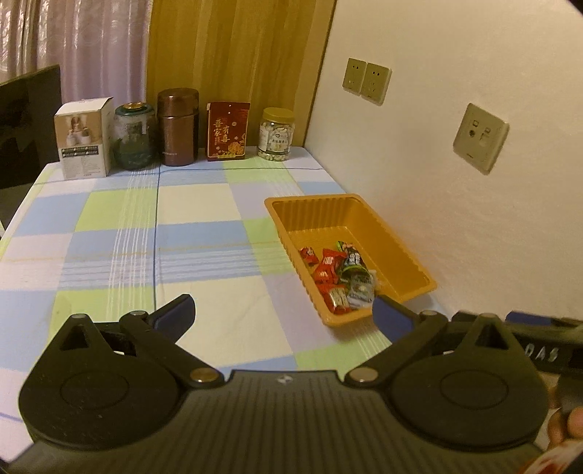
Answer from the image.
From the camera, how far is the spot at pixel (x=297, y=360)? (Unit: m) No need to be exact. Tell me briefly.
Its depth is about 0.33 meters.
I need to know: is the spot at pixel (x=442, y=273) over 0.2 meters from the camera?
yes
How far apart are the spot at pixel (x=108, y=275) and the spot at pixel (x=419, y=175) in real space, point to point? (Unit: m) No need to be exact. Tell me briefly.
Close to 0.58 meters.
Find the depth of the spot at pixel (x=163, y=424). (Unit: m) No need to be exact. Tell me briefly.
0.04 meters, roughly.
